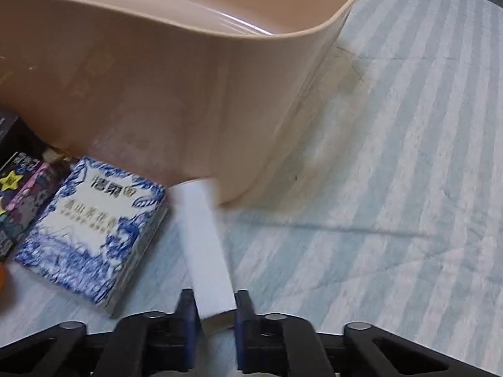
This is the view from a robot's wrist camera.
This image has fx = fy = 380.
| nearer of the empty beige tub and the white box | the empty beige tub |
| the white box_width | 0.6 in |
